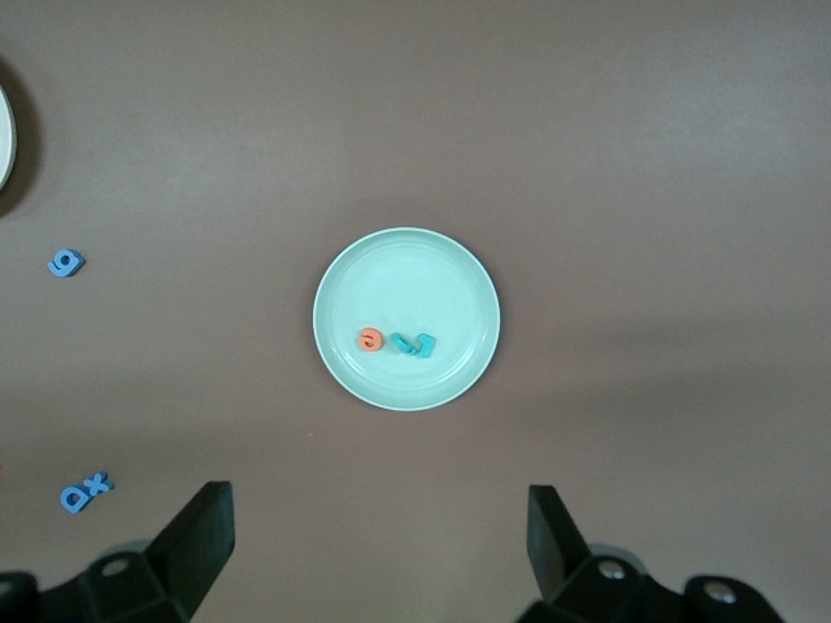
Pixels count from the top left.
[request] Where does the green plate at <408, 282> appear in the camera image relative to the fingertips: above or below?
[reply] Above
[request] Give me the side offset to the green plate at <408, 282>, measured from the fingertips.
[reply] Right by 0.3 centimeters
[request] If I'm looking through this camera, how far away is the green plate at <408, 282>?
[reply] 54.6 centimeters
